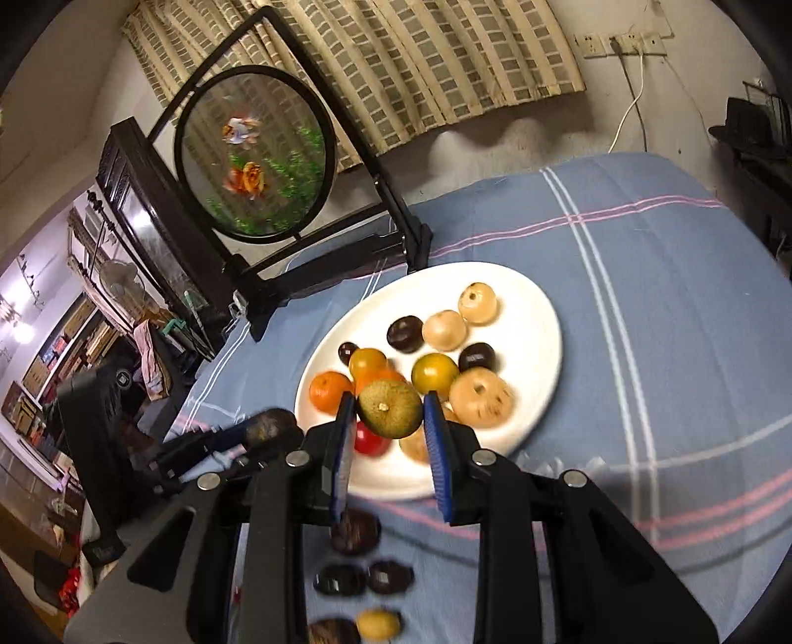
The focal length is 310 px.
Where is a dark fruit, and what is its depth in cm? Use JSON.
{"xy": [405, 338], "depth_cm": 29.9}
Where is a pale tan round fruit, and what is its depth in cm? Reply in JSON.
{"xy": [482, 401], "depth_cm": 19.4}
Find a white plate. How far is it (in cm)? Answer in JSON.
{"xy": [523, 336], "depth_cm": 24.0}
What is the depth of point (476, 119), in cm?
77.4
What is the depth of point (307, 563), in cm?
18.8
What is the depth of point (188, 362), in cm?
232.7
